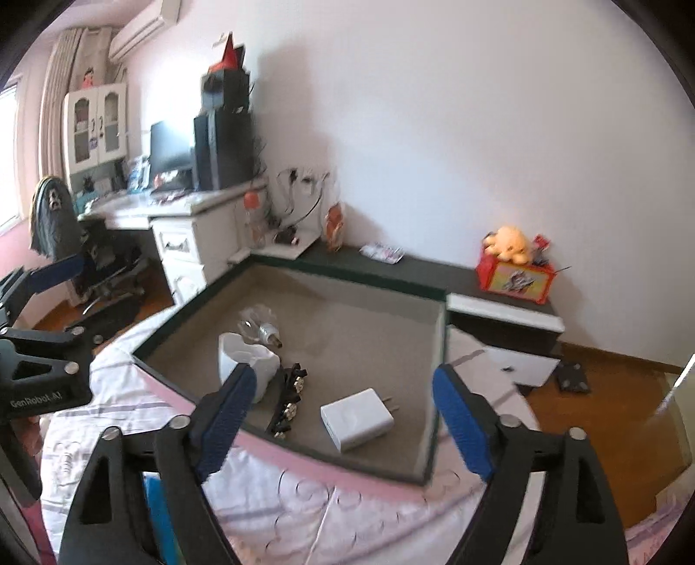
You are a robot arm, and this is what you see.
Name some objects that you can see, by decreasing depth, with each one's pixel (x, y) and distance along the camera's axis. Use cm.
black cable: [289, 209]; 130.2 cm
black cable: [260, 167]; 123.8 cm
white power adapter: [308, 181]; 120.0 cm
black computer monitor: [170, 148]; 114.1 cm
plastic bottle: [256, 224]; 111.7 cm
black speaker: [224, 158]; 96.4 cm
red box: [529, 282]; 91.3 cm
orange plush toy: [508, 243]; 88.9 cm
black speaker: [225, 88]; 80.9 cm
open cardboard box: [351, 334]; 31.8 cm
white ceramic cup: [233, 350]; 22.1 cm
white power adapter: [351, 421]; 19.7 cm

